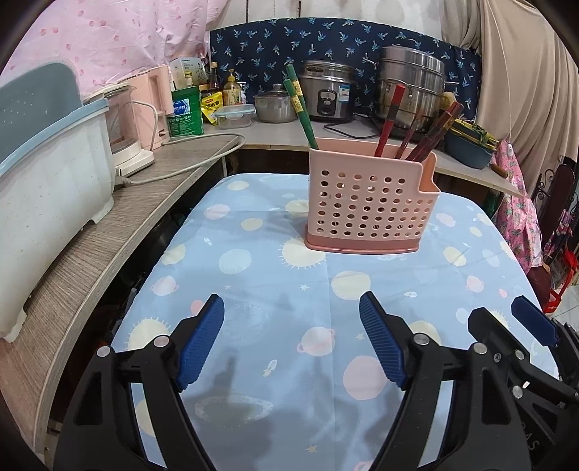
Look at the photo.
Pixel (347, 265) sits 29.9cm from the camera.
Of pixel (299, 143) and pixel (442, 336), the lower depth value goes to pixel (442, 336).
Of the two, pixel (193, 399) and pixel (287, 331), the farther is pixel (287, 331).
